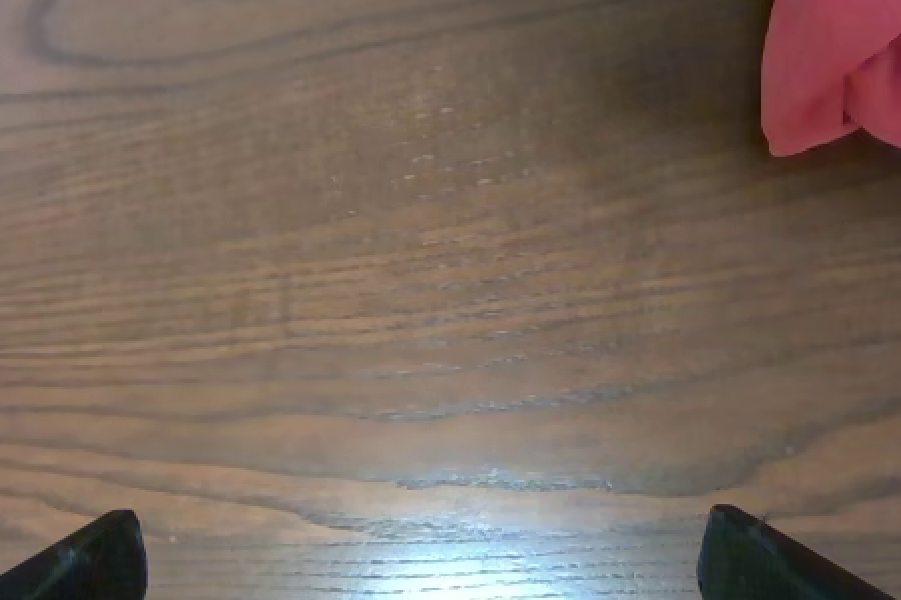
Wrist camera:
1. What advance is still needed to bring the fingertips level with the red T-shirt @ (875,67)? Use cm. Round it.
13
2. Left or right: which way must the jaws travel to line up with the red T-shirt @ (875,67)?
right
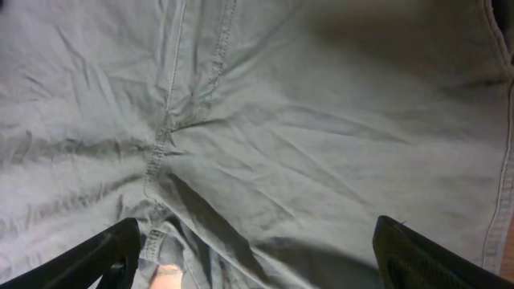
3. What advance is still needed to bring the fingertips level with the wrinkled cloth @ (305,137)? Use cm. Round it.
13
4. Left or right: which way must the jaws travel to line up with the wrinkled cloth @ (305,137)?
right
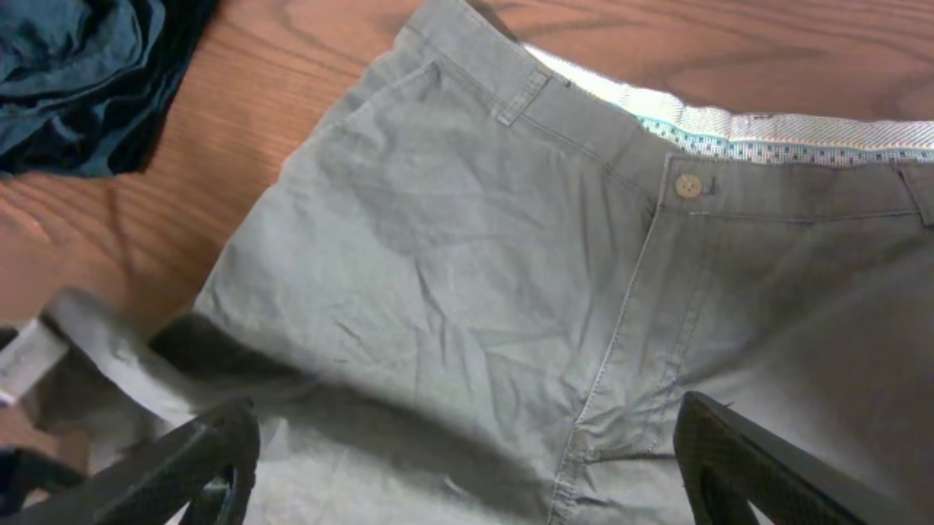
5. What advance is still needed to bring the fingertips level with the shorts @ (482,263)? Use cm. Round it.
20
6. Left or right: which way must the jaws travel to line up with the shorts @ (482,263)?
right
